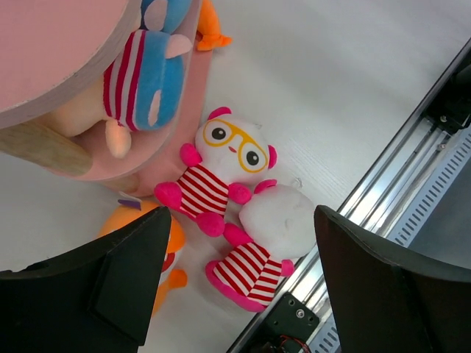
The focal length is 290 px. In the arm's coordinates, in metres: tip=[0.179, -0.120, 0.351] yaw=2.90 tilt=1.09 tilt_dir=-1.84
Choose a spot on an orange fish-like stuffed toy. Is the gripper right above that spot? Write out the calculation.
Orange fish-like stuffed toy: pixel (172, 277)
Going straight down, the gripper lands at: (233, 230)
Offset right in the image: about -0.093 m
Offset up in the image: about -0.070 m
Image right, in the arm's axes = (cos(yaw), sin(yaw)) = (cos(2.90), sin(2.90)) = (-0.971, 0.239)
Image up, in the arm's axes = (-sin(yaw), cos(yaw)) = (-0.239, -0.971)
Move = offset right * image right + offset up * image up = -0.093 * (-0.971, 0.239) + (-0.070) * (-0.239, -0.971) = (0.107, 0.046) m
New position = tip + move = (0.179, -0.120) + (0.107, 0.046) = (0.286, -0.074) m
Length of the move = sqrt(0.107^2 + 0.046^2) = 0.116 m
Lined up (within 0.02 m)? 0.116 >= 0.02, so no
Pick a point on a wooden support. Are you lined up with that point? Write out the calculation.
Wooden support: pixel (30, 141)
Going straight down, the gripper lands at: (233, 230)
Offset right in the image: about -0.145 m
Offset up in the image: about 0.054 m
Image right, in the arm's axes = (cos(yaw), sin(yaw)) = (cos(2.90), sin(2.90)) = (-0.971, 0.239)
Image up, in the arm's axes = (-sin(yaw), cos(yaw)) = (-0.239, -0.971)
Move = offset right * image right + offset up * image up = -0.145 * (-0.971, 0.239) + 0.054 * (-0.239, -0.971) = (0.128, -0.087) m
New position = tip + move = (0.179, -0.120) + (0.128, -0.087) = (0.307, -0.207) m
Length of the move = sqrt(0.128^2 + (-0.087)^2) = 0.155 m
Lined up (within 0.02 m)? 0.155 >= 0.02, so no
